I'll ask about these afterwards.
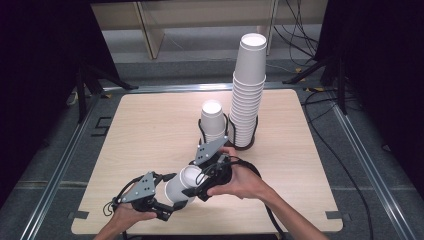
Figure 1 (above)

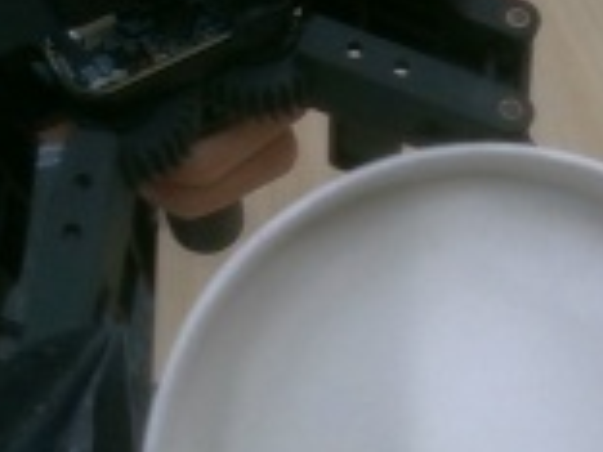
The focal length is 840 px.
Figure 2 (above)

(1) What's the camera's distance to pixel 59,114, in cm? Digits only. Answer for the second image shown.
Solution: 17.2
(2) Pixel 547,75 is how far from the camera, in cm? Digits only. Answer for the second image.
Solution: 37.0
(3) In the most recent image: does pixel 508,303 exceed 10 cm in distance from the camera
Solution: nope
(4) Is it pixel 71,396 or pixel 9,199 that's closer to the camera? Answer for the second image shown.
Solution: pixel 71,396
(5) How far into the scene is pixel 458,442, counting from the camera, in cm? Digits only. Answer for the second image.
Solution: 7.6
